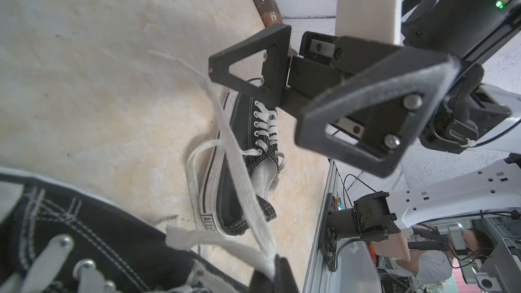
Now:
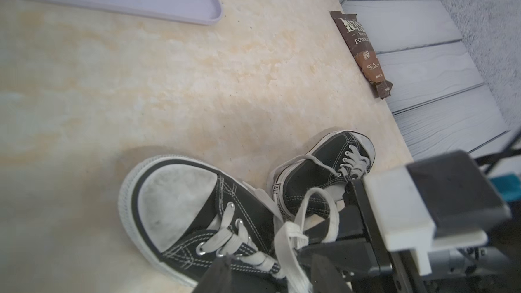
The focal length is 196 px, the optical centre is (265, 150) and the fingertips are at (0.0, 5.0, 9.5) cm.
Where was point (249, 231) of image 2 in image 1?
[110, 274]
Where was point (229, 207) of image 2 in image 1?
[56, 244]
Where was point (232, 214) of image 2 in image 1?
[65, 256]
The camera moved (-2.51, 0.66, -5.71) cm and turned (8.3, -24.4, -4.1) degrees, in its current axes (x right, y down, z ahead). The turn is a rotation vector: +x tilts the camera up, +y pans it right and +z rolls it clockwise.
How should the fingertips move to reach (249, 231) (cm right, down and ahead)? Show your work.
In image 1: (110, 274)
Lens distortion: small
With the camera's turn undone = (110, 274) rotated by (-8.3, 24.4, 4.1) degrees = (201, 278)
Disparity in x = 201 - 249 = -48 px
Pixels from centre = 201 - 265 = -64 px
Depth = (focal length * move right - pixels from centre * move ahead) / disparity = (196 * (-2.51) - (-64) * (-5.71)) / (-48) = (-491.96 - 365.44) / (-48) = -857.4 / (-48) = 17.9 cm
Right of the camera: about -1.4 cm
Down from the camera: about 6.9 cm
From the fingertips = (right, down, depth) - fingertips = (-1.4, 6.9, 17.9) - (0.0, 5.0, 9.5) = (-1.4, 1.9, 8.4) cm
Between the fingers? no
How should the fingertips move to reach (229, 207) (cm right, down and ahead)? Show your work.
In image 1: (56, 244)
Lens distortion: small
With the camera's turn undone = (56, 244) rotated by (-8.3, 24.4, 4.1) degrees = (172, 240)
Disparity in x = 172 - 229 = -57 px
Pixels from centre = 172 - 265 = -93 px
Depth = (focal length * move right - pixels from centre * move ahead) / disparity = (196 * (-2.51) - (-93) * (-5.71)) / (-57) = (-491.96 - 531.03) / (-57) = -1022.99 / (-57) = 17.9 cm
Right of the camera: about -3.3 cm
Down from the camera: about 4.9 cm
From the fingertips = (right, down, depth) - fingertips = (-3.3, 4.9, 17.9) - (0.0, 5.0, 9.5) = (-3.3, -0.1, 8.4) cm
Between the fingers? no
